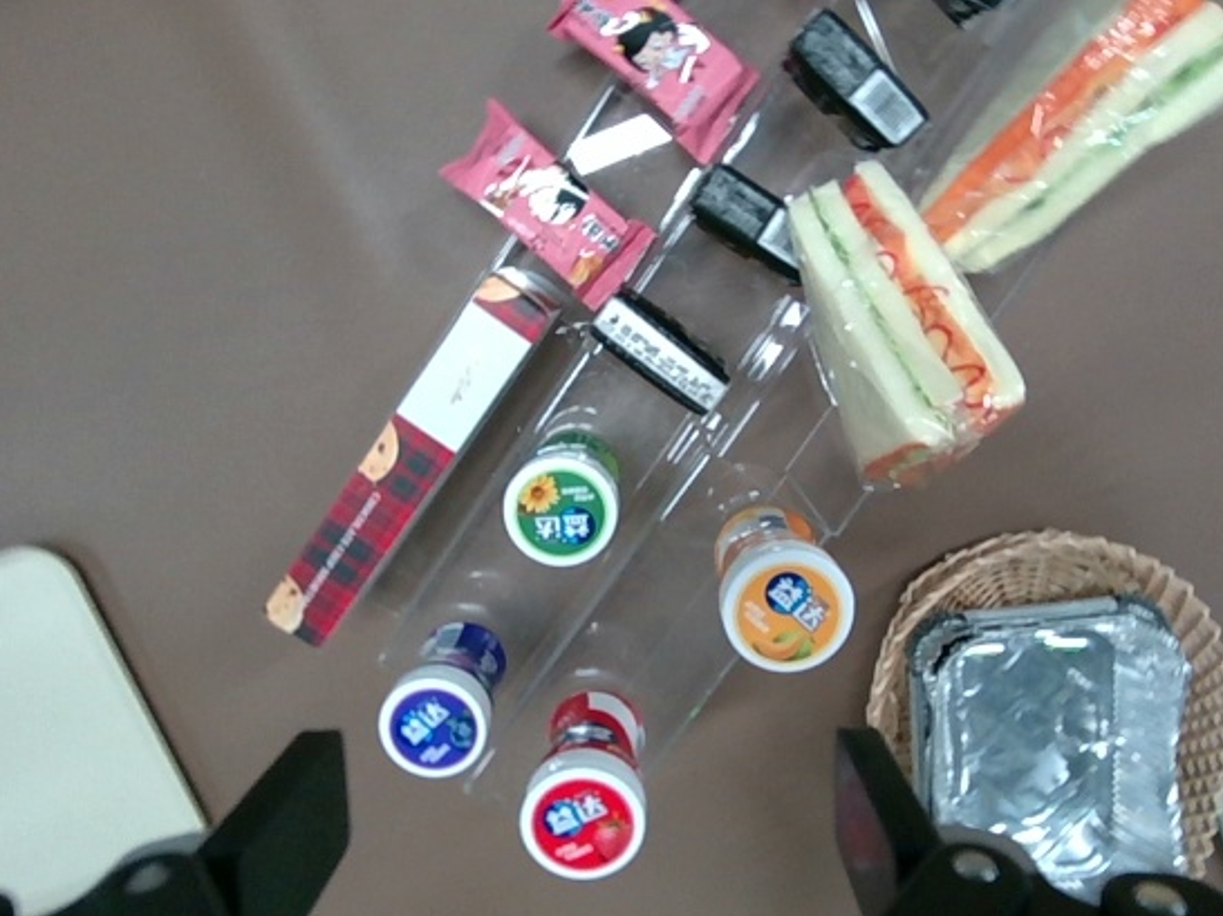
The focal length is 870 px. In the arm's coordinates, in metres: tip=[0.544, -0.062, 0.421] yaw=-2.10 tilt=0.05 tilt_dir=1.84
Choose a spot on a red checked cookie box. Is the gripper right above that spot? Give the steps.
Red checked cookie box: pixel (406, 469)
Spot straight below the gripper: (663, 419)
Error right in the image ≈ -0.138 m
Error up in the image ≈ -0.011 m
Image right, in the arm's axes = (cos(yaw), sin(yaw)) = (cos(-2.10), sin(-2.10)) = (-0.505, -0.863)
Image up, in the arm's axes = (-sin(yaw), cos(yaw)) = (0.863, -0.505)
Move = error right * image right + error up * image up = -0.138 * (-0.505, -0.863) + (-0.011) * (0.863, -0.505) = (0.060, 0.125) m
Goal = tip + move = (0.544, -0.062) + (0.060, 0.125) = (0.604, 0.063) m
Length of the move = sqrt(0.060^2 + 0.125^2) = 0.139 m
Lined up (within 0.02 m)? 0.139 >= 0.02, so no
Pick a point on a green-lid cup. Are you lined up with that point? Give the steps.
Green-lid cup: pixel (558, 511)
Spot straight below the gripper: (663, 419)
Error right in the image ≈ -0.046 m
Error up in the image ≈ -0.022 m
Image right, in the arm's axes = (cos(yaw), sin(yaw)) = (cos(-2.10), sin(-2.10)) = (-0.505, -0.863)
Image up, in the arm's axes = (-sin(yaw), cos(yaw)) = (0.863, -0.505)
Move = error right * image right + error up * image up = -0.046 * (-0.505, -0.863) + (-0.022) * (0.863, -0.505) = (0.004, 0.051) m
Goal = tip + move = (0.544, -0.062) + (0.004, 0.051) = (0.548, -0.011) m
Length of the move = sqrt(0.004^2 + 0.051^2) = 0.051 m
Lined up (within 0.02 m)? 0.051 >= 0.02, so no
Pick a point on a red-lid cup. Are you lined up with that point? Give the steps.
Red-lid cup: pixel (581, 818)
Spot straight below the gripper: (663, 419)
Error right in the image ≈ -0.033 m
Error up in the image ≈ -0.147 m
Image right, in the arm's axes = (cos(yaw), sin(yaw)) = (cos(-2.10), sin(-2.10)) = (-0.505, -0.863)
Image up, in the arm's axes = (-sin(yaw), cos(yaw)) = (0.863, -0.505)
Move = error right * image right + error up * image up = -0.033 * (-0.505, -0.863) + (-0.147) * (0.863, -0.505) = (-0.110, 0.103) m
Goal = tip + move = (0.544, -0.062) + (-0.110, 0.103) = (0.434, 0.041) m
Length of the move = sqrt((-0.110)^2 + 0.103^2) = 0.151 m
Lined up (within 0.02 m)? 0.151 >= 0.02, so no
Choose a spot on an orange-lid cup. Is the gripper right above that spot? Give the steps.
Orange-lid cup: pixel (785, 601)
Spot straight below the gripper: (663, 419)
Error right in the image ≈ 0.055 m
Error up in the image ≈ -0.047 m
Image right, in the arm's axes = (cos(yaw), sin(yaw)) = (cos(-2.10), sin(-2.10)) = (-0.505, -0.863)
Image up, in the arm's axes = (-sin(yaw), cos(yaw)) = (0.863, -0.505)
Move = error right * image right + error up * image up = 0.055 * (-0.505, -0.863) + (-0.047) * (0.863, -0.505) = (-0.068, -0.024) m
Goal = tip + move = (0.544, -0.062) + (-0.068, -0.024) = (0.476, -0.086) m
Length of the move = sqrt((-0.068)^2 + (-0.024)^2) = 0.072 m
Lined up (within 0.02 m)? 0.072 >= 0.02, so no
